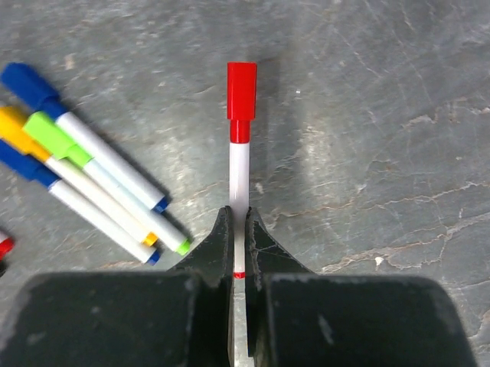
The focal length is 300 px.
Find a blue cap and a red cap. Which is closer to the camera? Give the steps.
Blue cap: at (26, 166), depth ≈ 16.0 cm
Red cap: at (242, 73), depth ≈ 11.9 cm
Depths: 11.9 < 16.0
Closer: red cap
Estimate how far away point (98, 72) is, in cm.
15.3
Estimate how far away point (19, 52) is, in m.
0.154
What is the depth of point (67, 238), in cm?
18.3
